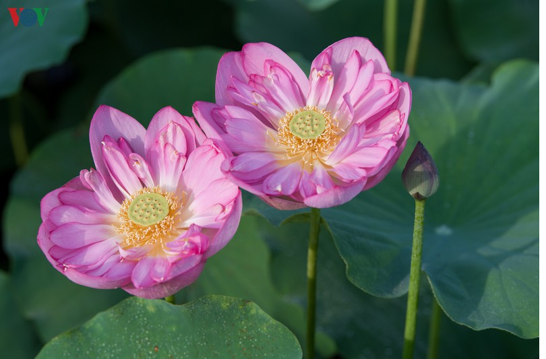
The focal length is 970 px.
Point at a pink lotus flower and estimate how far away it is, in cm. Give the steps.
Location: (307, 122)
Edges: (197, 120), (406, 122)
Size in the image = √((406 - 197)² + (122 - 120)²) = 209 px
Actual size ≈ 18.2 cm
Distance = focal length × actual size / size in the image = 970 × 18.2 / 209 = 84.5 cm
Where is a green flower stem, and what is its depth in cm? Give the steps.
Location: (312, 278)
Edges: (309, 356), (315, 208)
Size in the image = √((315 - 309)² + (356 - 208)²) = 148 px
Actual size ≈ 13.4 cm
Distance = focal length × actual size / size in the image = 970 × 13.4 / 148 = 87.8 cm
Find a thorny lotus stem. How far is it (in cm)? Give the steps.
Location: (414, 280)
Edges: (407, 358), (419, 199)
Size in the image = √((419 - 407)² + (358 - 199)²) = 159 px
Actual size ≈ 14.1 cm
Distance = focal length × actual size / size in the image = 970 × 14.1 / 159 = 86.0 cm
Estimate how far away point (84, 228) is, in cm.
81.4
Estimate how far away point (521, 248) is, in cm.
97.9
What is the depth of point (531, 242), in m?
0.982
